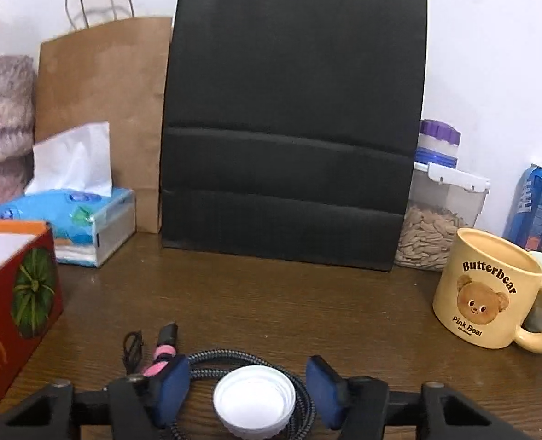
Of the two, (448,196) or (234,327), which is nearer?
(234,327)

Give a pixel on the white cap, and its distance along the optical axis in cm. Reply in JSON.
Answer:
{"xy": [254, 403], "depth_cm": 14.5}

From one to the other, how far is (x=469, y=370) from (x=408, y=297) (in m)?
0.107

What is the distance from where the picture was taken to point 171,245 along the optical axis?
1.173ft

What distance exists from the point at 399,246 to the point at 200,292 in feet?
0.750

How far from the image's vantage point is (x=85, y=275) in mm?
280

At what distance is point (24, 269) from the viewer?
0.552 feet

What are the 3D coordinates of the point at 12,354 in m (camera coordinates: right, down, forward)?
(-0.154, 0.073, 0.149)

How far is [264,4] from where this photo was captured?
298 millimetres

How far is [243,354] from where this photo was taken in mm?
199

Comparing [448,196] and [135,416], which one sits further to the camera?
[448,196]

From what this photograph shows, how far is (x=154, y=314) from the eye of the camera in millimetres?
241

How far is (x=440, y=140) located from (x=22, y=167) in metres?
0.533

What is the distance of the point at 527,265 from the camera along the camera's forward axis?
10.42 inches

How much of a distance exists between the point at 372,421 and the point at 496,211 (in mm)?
532

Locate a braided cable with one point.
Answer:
(304, 414)

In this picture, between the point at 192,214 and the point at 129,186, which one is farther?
the point at 129,186

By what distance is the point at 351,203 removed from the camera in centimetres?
34.5

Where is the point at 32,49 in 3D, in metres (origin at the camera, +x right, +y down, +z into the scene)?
(-0.353, -0.288, 0.388)
